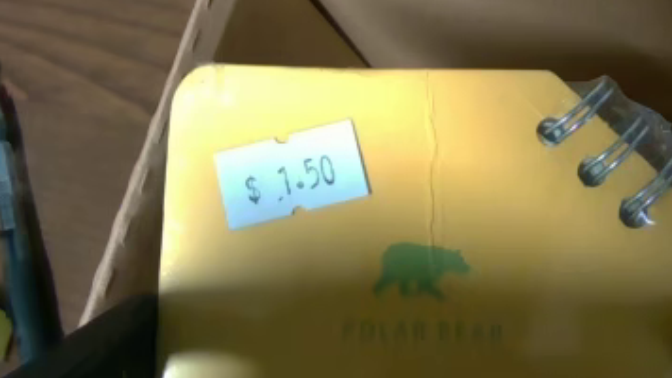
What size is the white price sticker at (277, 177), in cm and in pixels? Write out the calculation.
Real span: about 2.0 cm
Edges: (220, 193), (359, 157)
Span in the image = sqrt((359 - 220)^2 + (193 - 157)^2) = 144 px
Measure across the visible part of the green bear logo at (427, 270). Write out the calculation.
Real span: about 1.2 cm
Edges: (380, 266), (464, 274)
Span in the image = sqrt((464 - 380)^2 + (274 - 266)^2) = 84 px
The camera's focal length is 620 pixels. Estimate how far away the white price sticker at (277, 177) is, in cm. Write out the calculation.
Distance from the camera = focal length * real span / span in the image = 620 * 2.0 / 144 = 8.6 cm
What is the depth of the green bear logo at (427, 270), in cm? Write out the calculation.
Distance from the camera = focal length * real span / span in the image = 620 * 1.2 / 84 = 8.9 cm
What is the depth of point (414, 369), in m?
0.081
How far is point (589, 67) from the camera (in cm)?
16.4
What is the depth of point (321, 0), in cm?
16.5
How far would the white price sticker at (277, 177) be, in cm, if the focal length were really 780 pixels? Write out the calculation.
Distance from the camera = focal length * real span / span in the image = 780 * 2.0 / 144 = 10.8 cm
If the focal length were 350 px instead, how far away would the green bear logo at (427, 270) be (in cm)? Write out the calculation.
Distance from the camera = focal length * real span / span in the image = 350 * 1.2 / 84 = 5.0 cm
